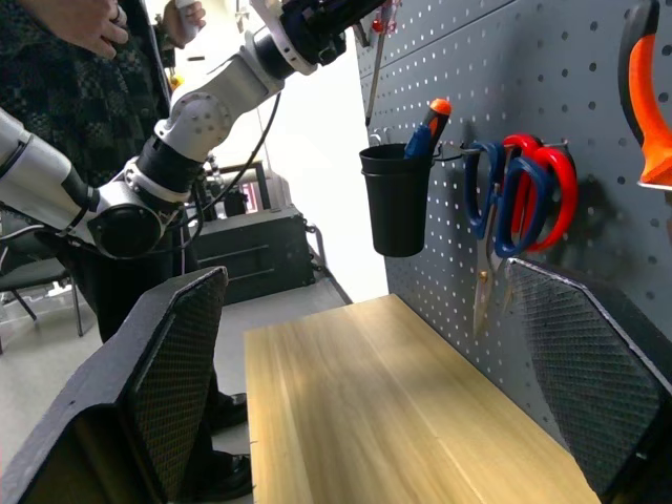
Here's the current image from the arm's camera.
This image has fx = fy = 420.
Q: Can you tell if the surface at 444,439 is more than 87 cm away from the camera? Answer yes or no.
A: no
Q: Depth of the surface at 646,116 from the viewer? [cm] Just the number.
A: 19.2
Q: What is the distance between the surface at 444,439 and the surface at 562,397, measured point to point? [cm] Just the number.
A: 37.6
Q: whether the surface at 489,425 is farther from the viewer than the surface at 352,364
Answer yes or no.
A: no
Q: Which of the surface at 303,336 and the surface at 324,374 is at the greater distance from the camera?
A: surface at 303,336
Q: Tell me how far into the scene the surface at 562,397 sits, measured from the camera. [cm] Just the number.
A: 8.1
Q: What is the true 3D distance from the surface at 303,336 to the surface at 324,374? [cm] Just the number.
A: 12.5
